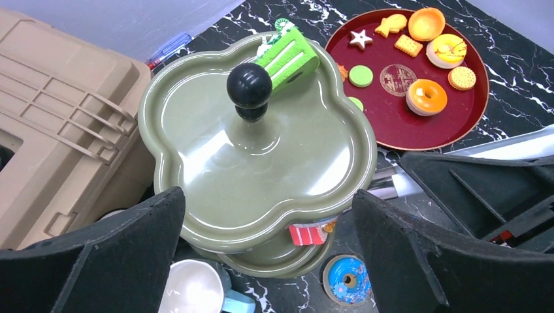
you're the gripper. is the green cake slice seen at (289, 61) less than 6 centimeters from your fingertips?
no
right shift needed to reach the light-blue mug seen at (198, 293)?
no
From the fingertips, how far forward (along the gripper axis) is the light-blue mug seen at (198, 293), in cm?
0.8
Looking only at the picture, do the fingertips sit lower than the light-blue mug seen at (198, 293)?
no
